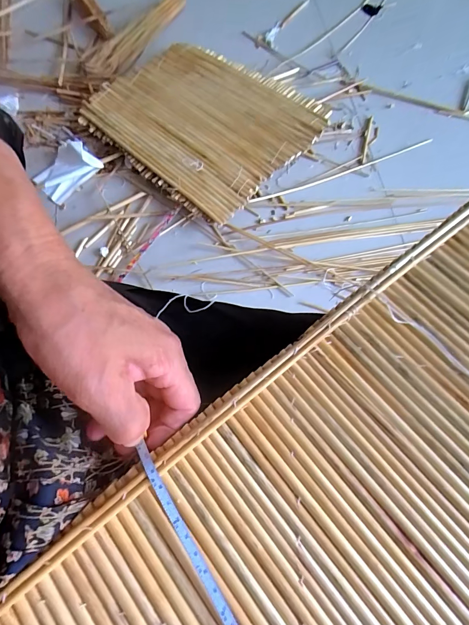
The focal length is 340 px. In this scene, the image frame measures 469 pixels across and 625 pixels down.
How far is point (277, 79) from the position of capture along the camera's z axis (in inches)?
35.70

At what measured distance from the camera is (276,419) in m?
0.225

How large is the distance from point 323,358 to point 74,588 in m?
0.199

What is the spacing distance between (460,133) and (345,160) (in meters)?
0.307

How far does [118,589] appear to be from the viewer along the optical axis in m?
0.191

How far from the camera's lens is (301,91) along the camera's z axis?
2.929 feet

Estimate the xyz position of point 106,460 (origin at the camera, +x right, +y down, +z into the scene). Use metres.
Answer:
(-0.087, 0.100, 0.232)

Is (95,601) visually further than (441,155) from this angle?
No

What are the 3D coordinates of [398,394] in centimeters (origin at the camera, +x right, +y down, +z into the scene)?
(11.0, 5.5, 23.0)

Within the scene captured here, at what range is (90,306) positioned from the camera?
173mm

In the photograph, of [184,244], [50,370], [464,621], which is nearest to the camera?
[50,370]

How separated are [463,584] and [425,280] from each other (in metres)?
0.190

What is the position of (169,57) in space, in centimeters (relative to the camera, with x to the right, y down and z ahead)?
(-16.6, -65.6, 88.1)

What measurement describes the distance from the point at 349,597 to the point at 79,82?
1132 millimetres

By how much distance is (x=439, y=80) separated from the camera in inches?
36.01

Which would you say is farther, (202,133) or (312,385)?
(202,133)

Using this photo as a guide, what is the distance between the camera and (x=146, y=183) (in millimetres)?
797

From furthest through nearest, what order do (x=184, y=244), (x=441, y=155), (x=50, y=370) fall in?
1. (x=441, y=155)
2. (x=184, y=244)
3. (x=50, y=370)

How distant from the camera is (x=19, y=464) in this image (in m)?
0.205

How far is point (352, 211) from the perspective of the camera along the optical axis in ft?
2.587

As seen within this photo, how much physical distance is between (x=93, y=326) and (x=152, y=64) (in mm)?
954

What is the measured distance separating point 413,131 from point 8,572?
1.058 meters
